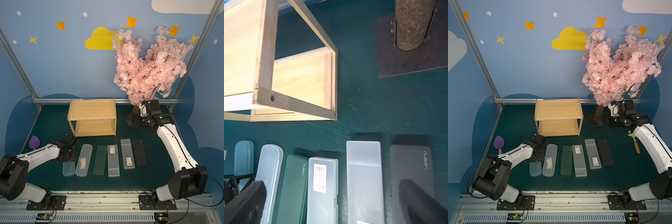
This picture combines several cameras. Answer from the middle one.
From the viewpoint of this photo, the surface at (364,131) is 33 cm away.
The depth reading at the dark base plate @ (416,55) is 31 cm.
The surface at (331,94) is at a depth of 36 cm.
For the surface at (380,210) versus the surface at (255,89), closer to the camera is the surface at (255,89).
